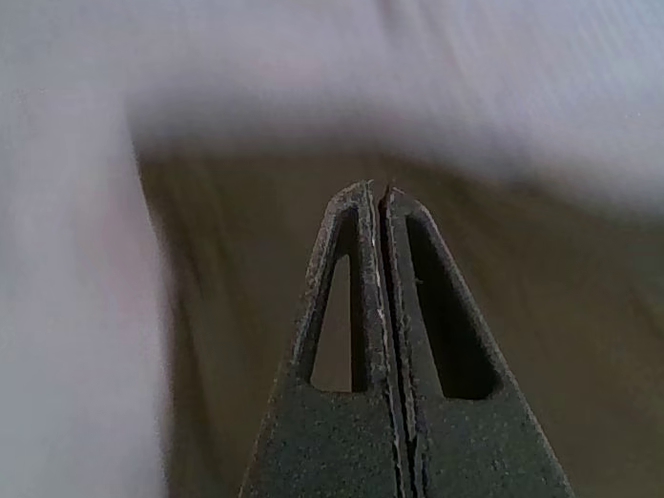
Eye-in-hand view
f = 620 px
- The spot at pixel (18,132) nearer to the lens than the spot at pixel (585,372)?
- Yes
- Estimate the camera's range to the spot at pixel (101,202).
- 11.3 inches
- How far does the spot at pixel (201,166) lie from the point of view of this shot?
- 11.7 inches
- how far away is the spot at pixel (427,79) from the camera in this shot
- 12.7 inches
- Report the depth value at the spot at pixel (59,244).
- 11.2 inches
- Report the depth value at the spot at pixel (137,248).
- 11.7 inches
